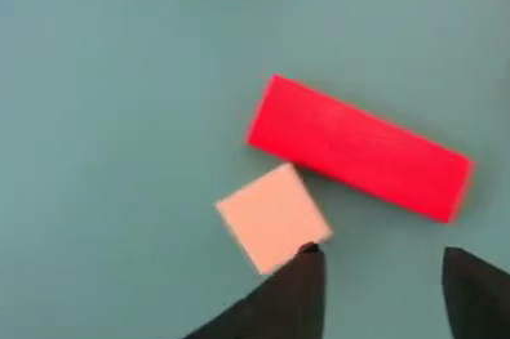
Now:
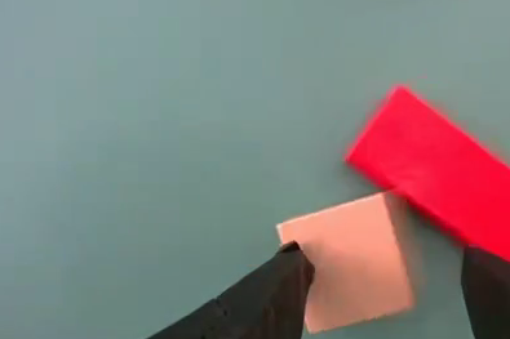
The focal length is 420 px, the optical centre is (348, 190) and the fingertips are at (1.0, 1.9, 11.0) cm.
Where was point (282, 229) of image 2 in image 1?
[221, 208]
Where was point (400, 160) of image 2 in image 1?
[294, 136]
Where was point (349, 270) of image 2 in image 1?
[281, 228]
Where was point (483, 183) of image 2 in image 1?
[364, 140]
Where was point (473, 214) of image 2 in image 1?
[361, 166]
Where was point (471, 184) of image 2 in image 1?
[355, 143]
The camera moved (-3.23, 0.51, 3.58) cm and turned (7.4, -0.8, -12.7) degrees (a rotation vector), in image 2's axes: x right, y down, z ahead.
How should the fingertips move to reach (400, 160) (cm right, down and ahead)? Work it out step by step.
Match in image 1: (294, 136)
Lens distortion: small
With the camera's turn undone = (294, 136) rotated by (-7.4, 0.8, 12.7) degrees = (307, 180)
Disparity in x = 307 - 400 = -93 px
Pixels from centre = 307 - 348 = -41 px
Depth = (focal length · move right - pixels from centre · move ahead) / disparity = (420 · (-3.23) - (-41) · 3.58) / (-93) = (-1356.6 - (-146.78)) / (-93) = -1209.82 / (-93) = 13.0 cm
Right of the camera = (x - centre x) · depth / focal length = (400 - 348) · 13.0 / 420 = 1.6 cm
Down from the camera = (y - centre y) · depth / focal length = (160 - 190) · 13.0 / 420 = -0.9 cm
From the fingertips = (right, down, depth) - fingertips = (1.6, -0.9, 13.0) - (1.0, 1.9, 11.0) = (0.6, -2.8, 2.0) cm
Between the fingers? no
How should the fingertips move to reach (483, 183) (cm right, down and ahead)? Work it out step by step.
Match in image 1: (364, 140)
Lens distortion: small
With the camera's turn undone = (364, 140) rotated by (-7.4, 0.8, 12.7) degrees = (374, 199)
Disparity in x = 374 - 483 = -109 px
Pixels from centre = 374 - 348 = 26 px
Depth = (focal length · move right - pixels from centre · move ahead) / disparity = (420 · (-3.23) - 26 · 3.58) / (-109) = (-1356.6 - 93.08) / (-109) = -1449.68 / (-109) = 13.3 cm
Right of the camera = (x - centre x) · depth / focal length = (483 - 348) · 13.3 / 420 = 4.3 cm
Down from the camera = (y - centre y) · depth / focal length = (183 - 190) · 13.3 / 420 = -0.2 cm
From the fingertips = (right, down, depth) - fingertips = (4.3, -0.2, 13.3) - (1.0, 1.9, 11.0) = (3.3, -2.1, 2.3) cm
Between the fingers? no
